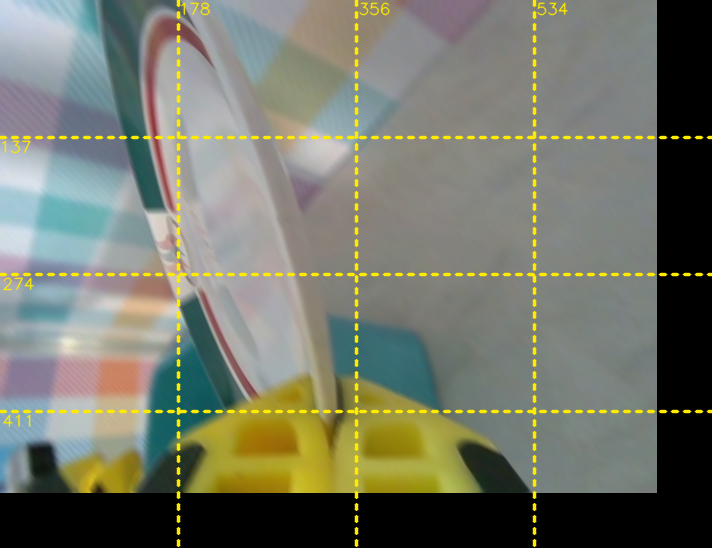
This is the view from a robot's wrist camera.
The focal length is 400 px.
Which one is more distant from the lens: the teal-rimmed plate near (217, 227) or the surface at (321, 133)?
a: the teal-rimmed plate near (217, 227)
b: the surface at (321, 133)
b
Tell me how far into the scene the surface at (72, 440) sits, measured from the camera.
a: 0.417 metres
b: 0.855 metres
b
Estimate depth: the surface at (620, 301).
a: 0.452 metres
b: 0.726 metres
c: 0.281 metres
c
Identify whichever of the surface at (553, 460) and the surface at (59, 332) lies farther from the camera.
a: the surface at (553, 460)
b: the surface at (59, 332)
b
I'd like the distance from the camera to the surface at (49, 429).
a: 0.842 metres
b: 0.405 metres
a
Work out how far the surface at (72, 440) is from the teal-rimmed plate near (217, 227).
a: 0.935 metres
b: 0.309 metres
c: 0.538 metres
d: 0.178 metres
a
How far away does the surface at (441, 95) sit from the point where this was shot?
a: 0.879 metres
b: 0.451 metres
b
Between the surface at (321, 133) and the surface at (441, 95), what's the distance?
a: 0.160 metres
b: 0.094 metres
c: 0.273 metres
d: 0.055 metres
a
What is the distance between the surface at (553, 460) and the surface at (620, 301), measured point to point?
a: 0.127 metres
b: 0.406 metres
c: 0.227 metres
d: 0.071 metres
a
